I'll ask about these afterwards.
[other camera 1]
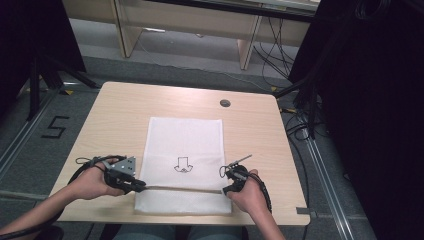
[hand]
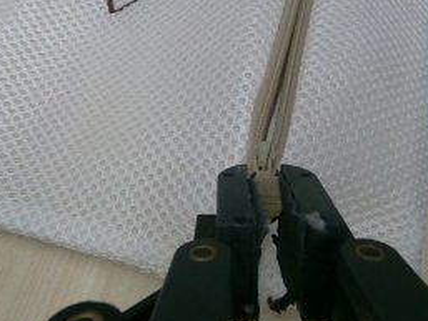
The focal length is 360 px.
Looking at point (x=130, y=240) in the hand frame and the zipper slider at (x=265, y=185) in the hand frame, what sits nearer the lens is the zipper slider at (x=265, y=185) in the hand frame.
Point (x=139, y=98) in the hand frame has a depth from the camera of 6.6 inches.
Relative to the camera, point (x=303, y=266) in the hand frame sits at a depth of 2.9 inches.
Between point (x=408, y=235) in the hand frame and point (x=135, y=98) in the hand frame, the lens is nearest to point (x=408, y=235) in the hand frame.
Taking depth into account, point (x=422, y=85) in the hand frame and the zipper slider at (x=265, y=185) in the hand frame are 4.5 inches apart.
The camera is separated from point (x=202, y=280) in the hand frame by 2.5 inches.
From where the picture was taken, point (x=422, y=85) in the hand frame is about 6.7 inches away.
